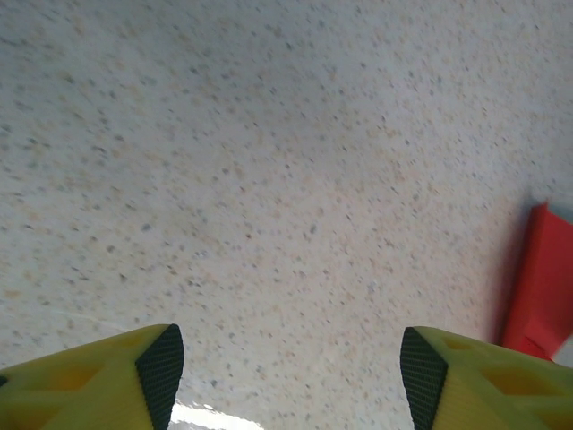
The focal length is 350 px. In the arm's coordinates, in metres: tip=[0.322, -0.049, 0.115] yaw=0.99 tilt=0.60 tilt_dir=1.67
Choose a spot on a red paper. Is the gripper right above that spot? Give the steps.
Red paper: at (540, 287)
Spot straight below the gripper: (200, 260)
Offset right in the image ≈ 0.290 m
Offset up in the image ≈ -0.052 m
Image right, in the arm's axes = (cos(yaw), sin(yaw)) = (cos(0.99), sin(0.99)) = (0.549, 0.836)
Image up, in the arm's axes = (-sin(yaw), cos(yaw)) = (-0.836, 0.549)
Move = offset right · image right + offset up · image up = 0.290 · (0.549, 0.836) + (-0.052) · (-0.836, 0.549) = (0.203, 0.214) m
New position = tip + move = (0.322, -0.049) + (0.203, 0.214) = (0.525, 0.165) m
Distance to move = √(0.203² + 0.214²) = 0.295 m
Lined up (within 0.02 m)? 0.295 ≥ 0.02, so no
